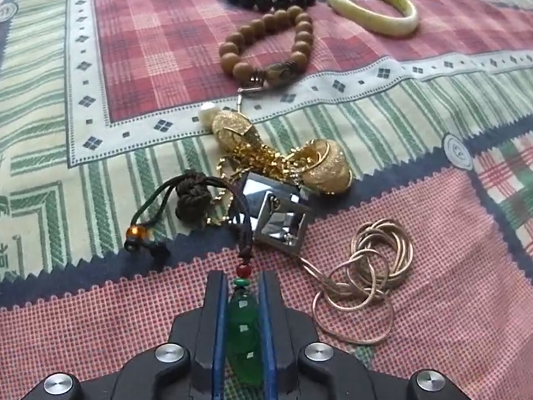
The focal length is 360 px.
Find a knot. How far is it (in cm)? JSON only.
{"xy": [195, 199], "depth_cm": 14.5}
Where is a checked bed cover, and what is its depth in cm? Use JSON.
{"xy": [525, 149], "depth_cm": 17.9}
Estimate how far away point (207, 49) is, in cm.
20.6
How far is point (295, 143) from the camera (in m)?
0.167
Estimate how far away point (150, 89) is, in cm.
18.5
